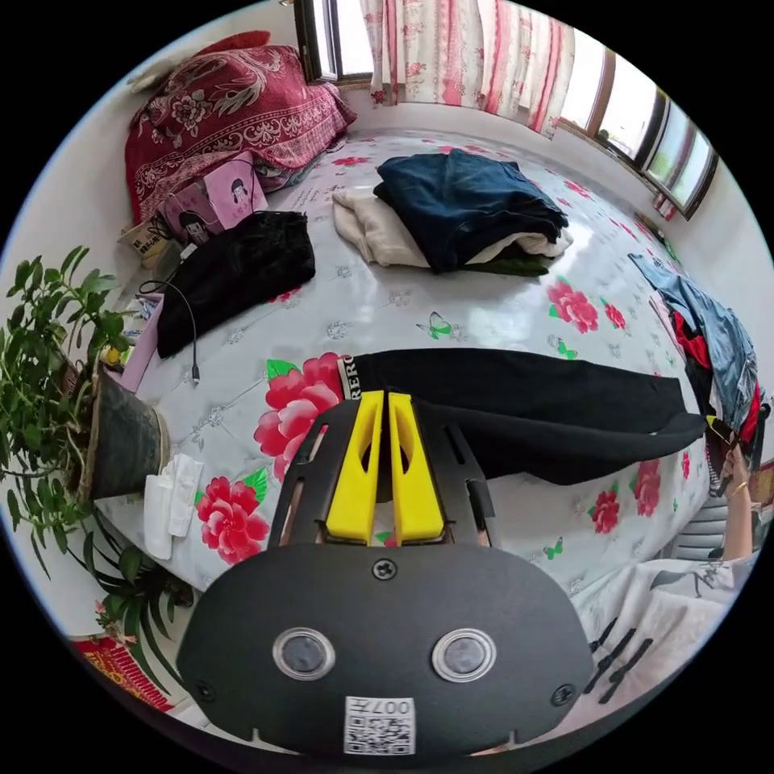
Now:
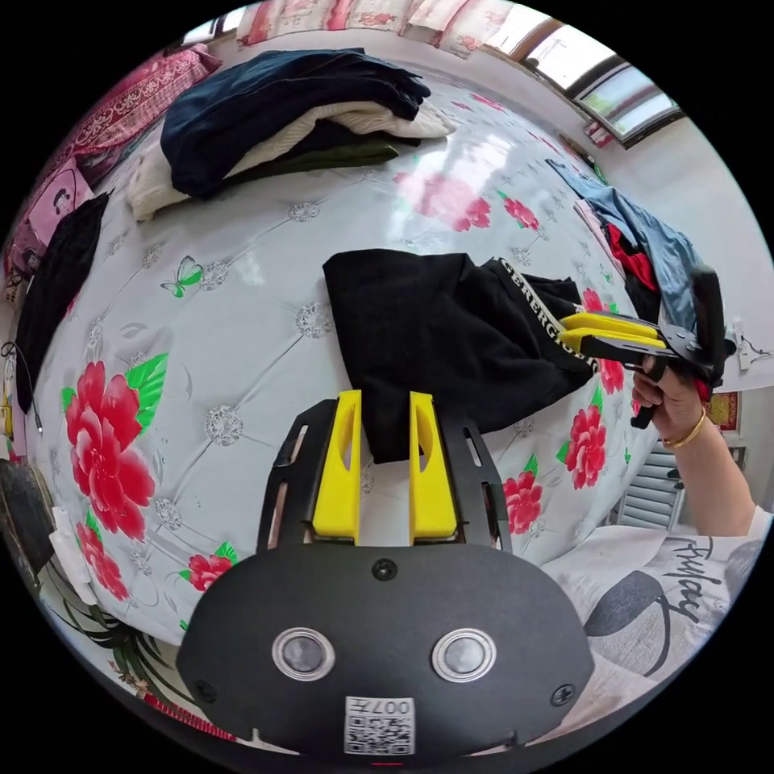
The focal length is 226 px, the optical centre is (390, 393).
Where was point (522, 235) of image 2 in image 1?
[615, 333]
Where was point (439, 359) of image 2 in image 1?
[576, 411]
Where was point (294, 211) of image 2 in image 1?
[498, 304]
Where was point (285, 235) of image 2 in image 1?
[498, 320]
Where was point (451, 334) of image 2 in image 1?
[582, 397]
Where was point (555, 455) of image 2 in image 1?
[627, 483]
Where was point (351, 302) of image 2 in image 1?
[537, 372]
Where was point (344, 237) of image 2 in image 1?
[529, 331]
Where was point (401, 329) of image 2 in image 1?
[561, 391]
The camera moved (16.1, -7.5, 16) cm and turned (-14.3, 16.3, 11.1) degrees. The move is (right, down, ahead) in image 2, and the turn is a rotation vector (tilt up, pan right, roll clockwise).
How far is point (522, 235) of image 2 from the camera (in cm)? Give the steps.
Match in image 1: (615, 333)
Lens distortion: too large to triangulate
Depth: about 27.8 cm
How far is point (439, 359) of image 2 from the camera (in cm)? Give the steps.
Match in image 1: (576, 411)
Lens distortion: too large to triangulate
Depth: about 20.4 cm
